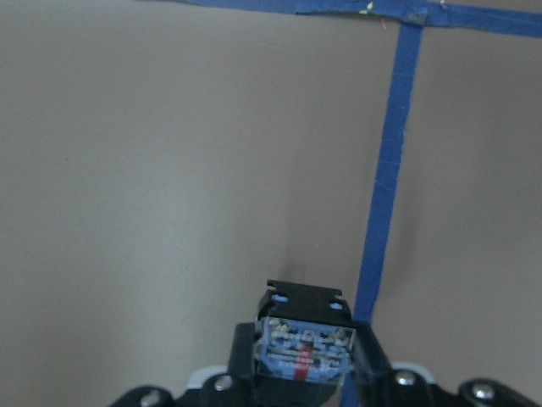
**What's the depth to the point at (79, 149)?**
18.7 cm.

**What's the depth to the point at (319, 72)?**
17.5 cm.

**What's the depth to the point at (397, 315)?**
18.1 cm.

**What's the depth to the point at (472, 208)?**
17.4 cm.

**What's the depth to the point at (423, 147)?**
17.4 cm.

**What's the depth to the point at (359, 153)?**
17.6 cm.

